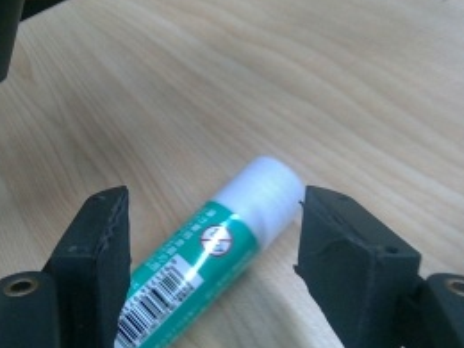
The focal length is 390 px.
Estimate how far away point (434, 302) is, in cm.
6.2
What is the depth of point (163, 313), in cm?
11.1
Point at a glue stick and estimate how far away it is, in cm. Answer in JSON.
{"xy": [188, 272], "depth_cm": 11.5}
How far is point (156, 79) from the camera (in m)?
0.207
